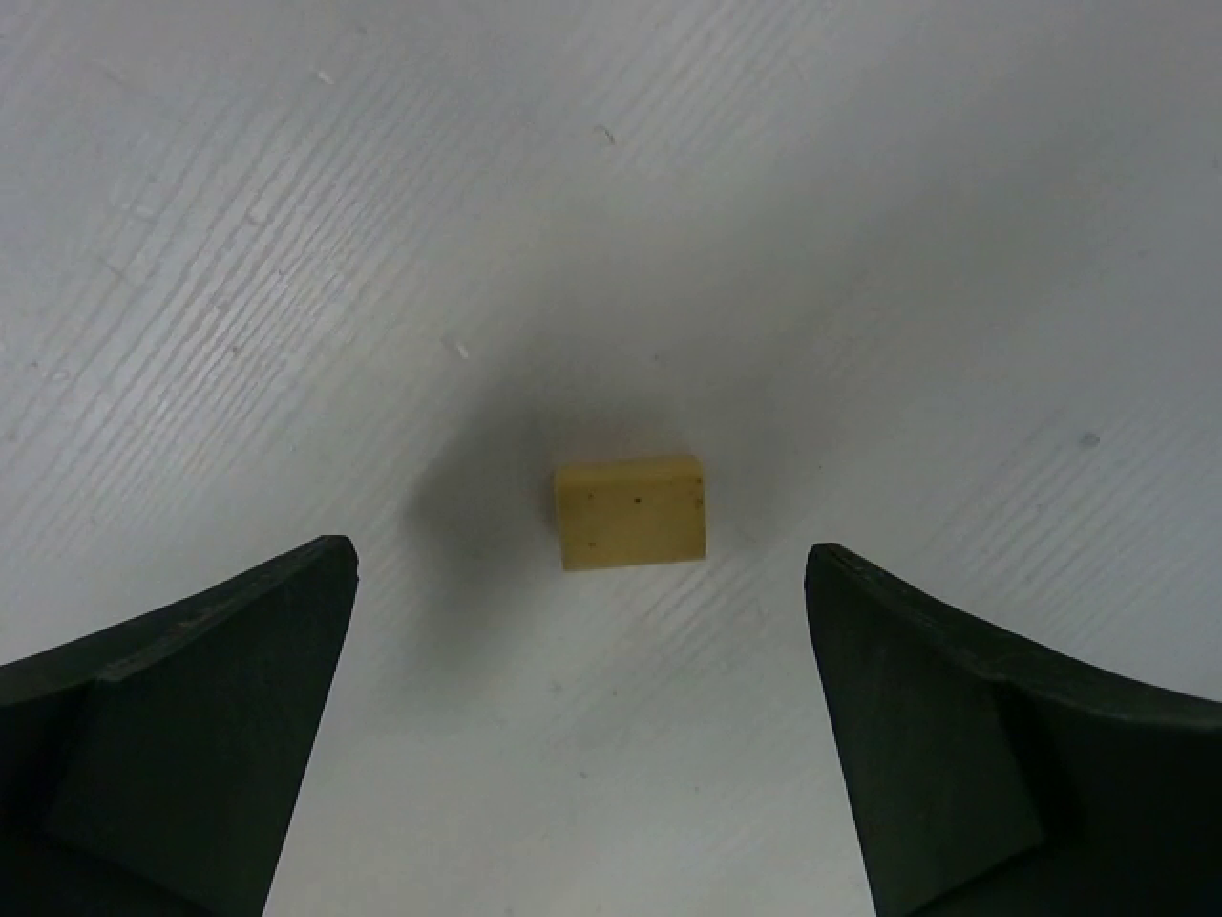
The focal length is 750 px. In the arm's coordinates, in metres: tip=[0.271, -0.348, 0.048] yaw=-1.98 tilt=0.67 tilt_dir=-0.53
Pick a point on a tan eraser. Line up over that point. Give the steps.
Tan eraser: at (631, 512)
Going straight down, the gripper lands at: (572, 538)
Gap right in the image ≈ 0.013 m
Gap up in the image ≈ 0.006 m
Image right, in the arm's axes = (cos(yaw), sin(yaw)) = (cos(-1.98), sin(-1.98)) = (-0.398, -0.917)
Image up, in the arm's axes = (-sin(yaw), cos(yaw)) = (0.917, -0.398)
Move = gap right × image right + gap up × image up = 0.013 × (-0.398, -0.917) + 0.006 × (0.917, -0.398) = (0.000, -0.014) m
Goal = tip + move = (0.271, -0.348) + (0.000, -0.014) = (0.271, -0.362) m
Length of the move = √(0.000² + (-0.014)²) = 0.014 m
Lined up before moving (within 0.02 m)? 0.014 < 0.02, so yes
